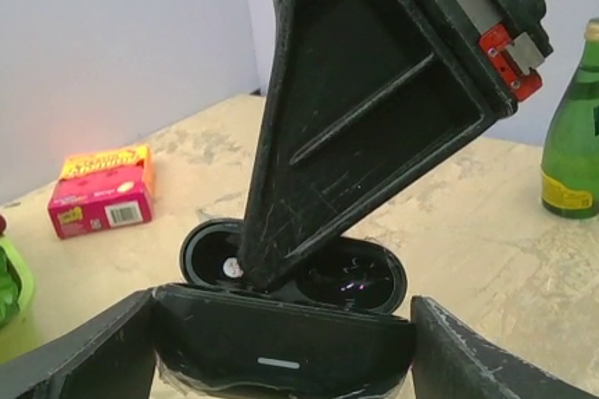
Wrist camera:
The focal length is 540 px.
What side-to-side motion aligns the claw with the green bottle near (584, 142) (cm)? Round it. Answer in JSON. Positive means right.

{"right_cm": 26}

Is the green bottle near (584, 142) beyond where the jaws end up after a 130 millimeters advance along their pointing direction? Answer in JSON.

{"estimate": true}

